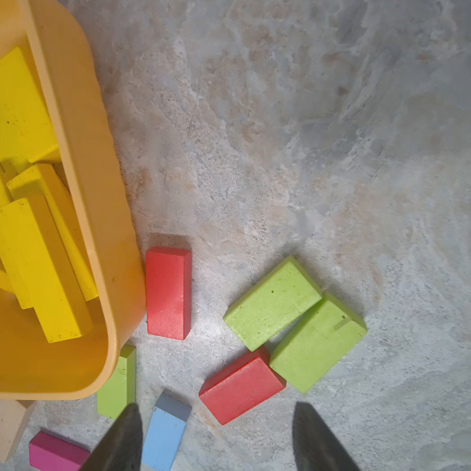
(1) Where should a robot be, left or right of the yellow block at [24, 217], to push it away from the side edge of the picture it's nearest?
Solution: Left.
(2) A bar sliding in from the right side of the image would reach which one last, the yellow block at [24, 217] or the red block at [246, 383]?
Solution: The yellow block.
